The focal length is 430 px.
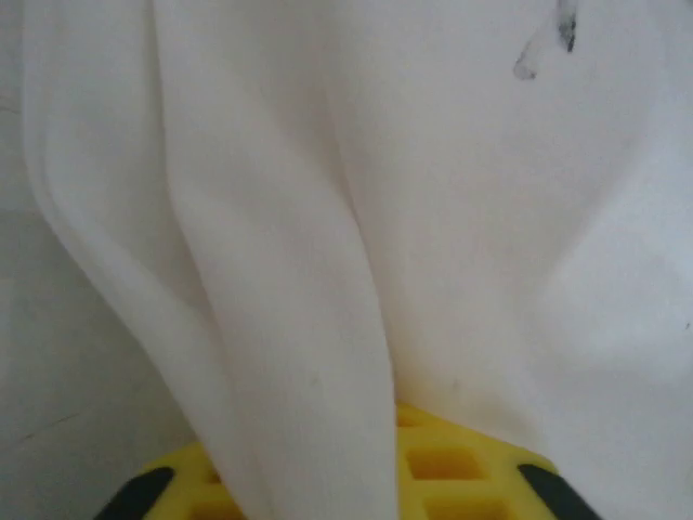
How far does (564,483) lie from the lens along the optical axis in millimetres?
58

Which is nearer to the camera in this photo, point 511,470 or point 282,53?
point 511,470

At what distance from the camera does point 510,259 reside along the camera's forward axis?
12.4 cm

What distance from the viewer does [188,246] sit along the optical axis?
82mm

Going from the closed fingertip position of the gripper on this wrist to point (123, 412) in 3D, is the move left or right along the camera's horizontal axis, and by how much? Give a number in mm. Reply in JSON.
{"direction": "left", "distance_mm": 41}

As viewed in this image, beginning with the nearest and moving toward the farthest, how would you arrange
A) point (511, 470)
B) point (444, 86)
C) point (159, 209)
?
1. point (511, 470)
2. point (159, 209)
3. point (444, 86)

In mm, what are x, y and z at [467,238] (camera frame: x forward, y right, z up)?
(117, 35, 6)

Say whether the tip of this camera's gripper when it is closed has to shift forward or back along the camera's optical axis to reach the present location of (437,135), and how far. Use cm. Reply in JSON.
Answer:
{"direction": "forward", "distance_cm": 2.0}

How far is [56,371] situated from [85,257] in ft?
0.067

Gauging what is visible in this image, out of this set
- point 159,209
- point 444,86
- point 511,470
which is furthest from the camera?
point 444,86

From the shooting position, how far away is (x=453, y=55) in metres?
0.117

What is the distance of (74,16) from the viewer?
74 millimetres

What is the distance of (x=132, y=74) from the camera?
8.3 cm

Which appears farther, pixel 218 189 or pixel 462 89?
pixel 462 89

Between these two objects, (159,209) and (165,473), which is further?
(159,209)

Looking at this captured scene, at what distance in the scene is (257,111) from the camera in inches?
3.63

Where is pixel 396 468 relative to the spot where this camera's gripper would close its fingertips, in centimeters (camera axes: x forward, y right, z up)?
(-3.0, 0.8, 0.5)

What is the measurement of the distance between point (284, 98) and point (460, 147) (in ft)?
0.168

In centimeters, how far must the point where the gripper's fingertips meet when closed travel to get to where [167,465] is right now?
4.0

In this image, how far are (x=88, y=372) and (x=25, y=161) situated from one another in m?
0.038

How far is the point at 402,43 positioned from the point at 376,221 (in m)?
0.047

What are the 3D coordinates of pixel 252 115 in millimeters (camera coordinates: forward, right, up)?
(91, -19, 31)

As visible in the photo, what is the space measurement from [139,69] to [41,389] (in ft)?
0.203

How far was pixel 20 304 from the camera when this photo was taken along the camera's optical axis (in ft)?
0.233

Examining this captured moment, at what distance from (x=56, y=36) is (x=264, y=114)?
3.9 cm

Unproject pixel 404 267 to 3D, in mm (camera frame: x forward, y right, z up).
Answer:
(106, 16, -1)

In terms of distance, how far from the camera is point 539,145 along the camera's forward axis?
0.430 ft
